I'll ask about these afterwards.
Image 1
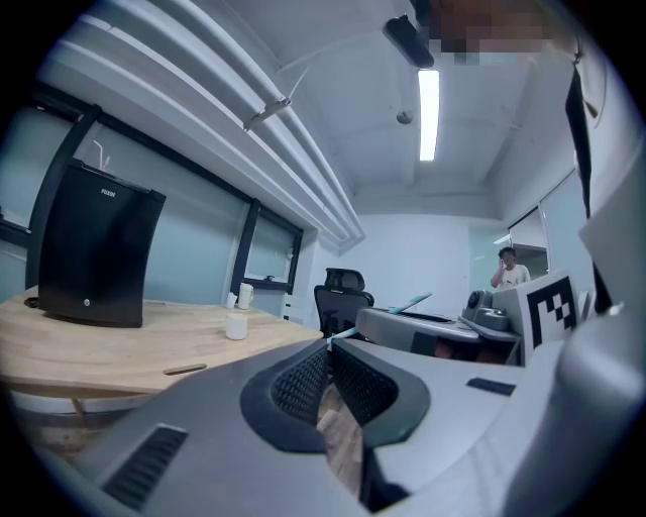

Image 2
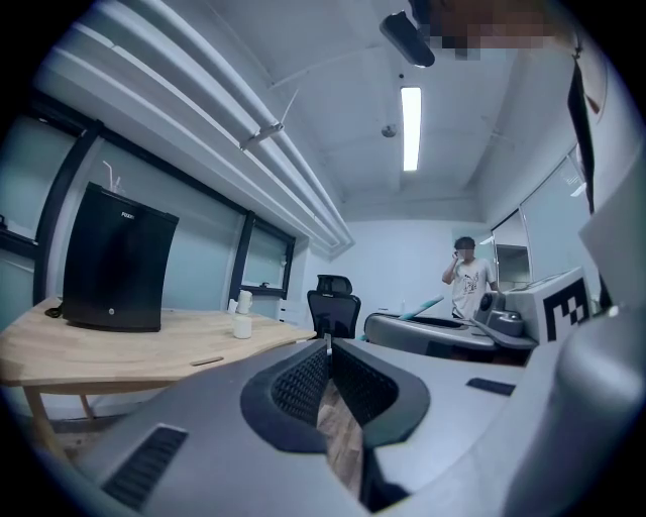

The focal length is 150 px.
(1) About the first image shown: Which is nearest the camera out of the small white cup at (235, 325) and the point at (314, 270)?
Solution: the small white cup at (235, 325)
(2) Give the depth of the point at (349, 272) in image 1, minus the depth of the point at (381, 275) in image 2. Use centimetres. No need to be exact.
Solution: -162 cm
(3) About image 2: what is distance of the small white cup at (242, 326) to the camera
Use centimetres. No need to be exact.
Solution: 62 cm
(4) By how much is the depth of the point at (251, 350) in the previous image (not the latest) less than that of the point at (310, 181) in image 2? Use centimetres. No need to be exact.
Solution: 88 cm
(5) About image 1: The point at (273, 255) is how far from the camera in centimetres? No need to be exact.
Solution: 190 cm
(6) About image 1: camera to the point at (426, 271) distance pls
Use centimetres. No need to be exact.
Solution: 228 cm
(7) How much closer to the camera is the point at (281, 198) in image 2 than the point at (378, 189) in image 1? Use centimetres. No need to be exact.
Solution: 132 cm
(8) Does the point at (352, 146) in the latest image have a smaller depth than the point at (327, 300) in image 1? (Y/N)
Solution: N
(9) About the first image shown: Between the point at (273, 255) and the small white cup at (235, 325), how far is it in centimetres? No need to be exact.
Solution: 146 cm
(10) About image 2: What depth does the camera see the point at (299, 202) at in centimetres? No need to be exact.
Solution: 181 cm
